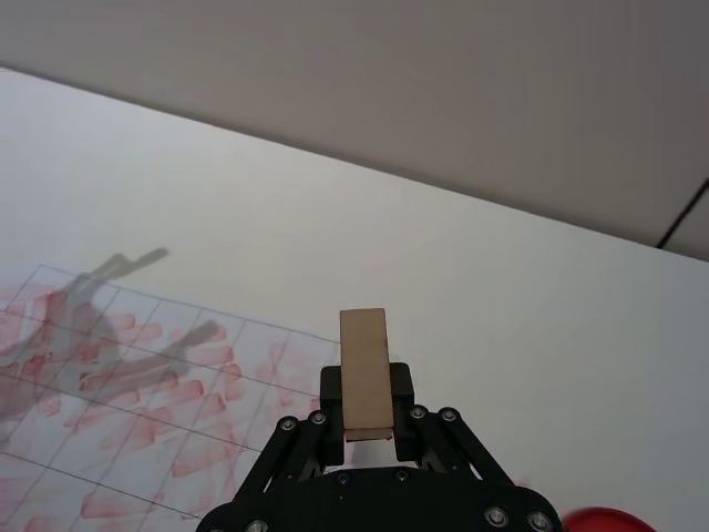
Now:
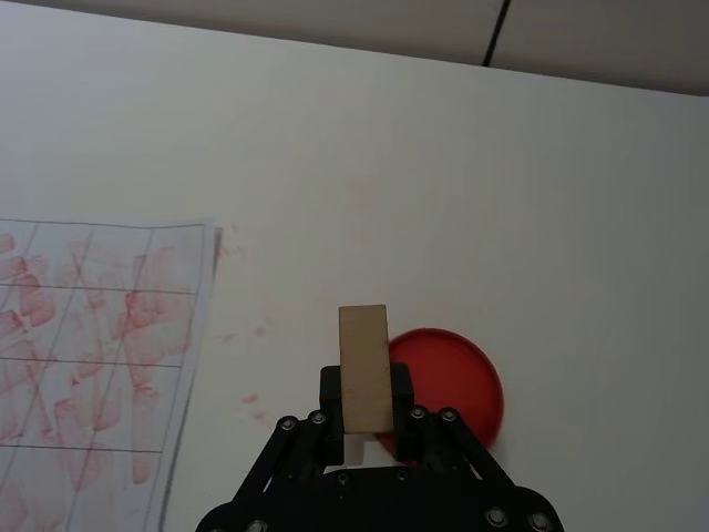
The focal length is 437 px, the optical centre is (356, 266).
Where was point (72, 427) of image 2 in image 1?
hidden
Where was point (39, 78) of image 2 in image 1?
[261, 200]
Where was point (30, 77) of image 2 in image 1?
[255, 198]
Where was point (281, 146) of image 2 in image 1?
[453, 290]
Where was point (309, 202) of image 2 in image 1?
[475, 346]
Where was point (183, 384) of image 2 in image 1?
hidden
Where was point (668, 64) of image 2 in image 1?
out of view
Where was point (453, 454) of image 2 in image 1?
on the gripper
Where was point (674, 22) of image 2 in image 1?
out of view
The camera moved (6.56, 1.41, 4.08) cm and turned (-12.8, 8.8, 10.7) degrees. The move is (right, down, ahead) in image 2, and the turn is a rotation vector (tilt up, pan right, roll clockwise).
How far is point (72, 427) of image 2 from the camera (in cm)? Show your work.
In image 1: hidden, so can't triangulate
Depth by eye: about 20.3 cm
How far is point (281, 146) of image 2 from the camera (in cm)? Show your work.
In image 1: (453, 290)
Lens distortion: small
Corrected for the turn = (453, 290) rotated by (12.8, -8.8, -10.7) degrees = (379, 180)
Parallax in x = 379 - 281 = 98 px
Pixels from centre = 379 - 356 = 23 px
Depth = (focal length * move right - pixels from centre * move ahead) / parallax = (437 * 6.56 - 23 * 4.08) / 98 = (2866.72 - 93.84) / 98 = 2772.88 / 98 = 28.3 cm
